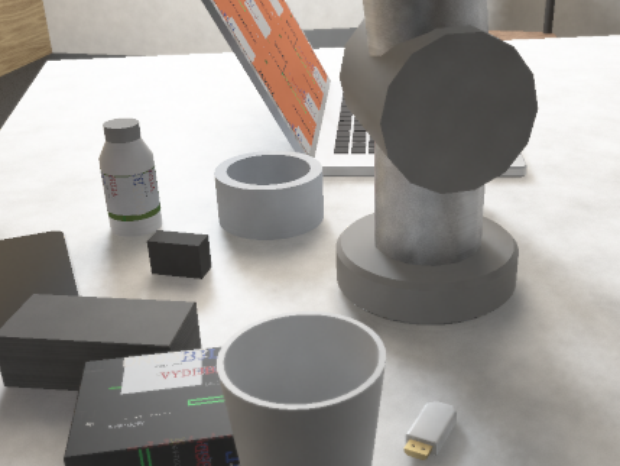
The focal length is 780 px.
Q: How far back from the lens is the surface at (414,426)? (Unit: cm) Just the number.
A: 44.7
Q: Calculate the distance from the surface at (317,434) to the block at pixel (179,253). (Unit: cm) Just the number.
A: 33.3
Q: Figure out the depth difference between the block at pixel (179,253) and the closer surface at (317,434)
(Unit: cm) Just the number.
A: 30.8
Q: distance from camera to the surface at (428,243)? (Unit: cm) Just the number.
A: 56.1
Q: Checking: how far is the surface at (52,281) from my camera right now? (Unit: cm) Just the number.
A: 62.7
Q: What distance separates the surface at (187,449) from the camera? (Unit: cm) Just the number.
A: 40.3
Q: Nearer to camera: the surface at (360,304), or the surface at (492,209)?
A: surface at (360,304)
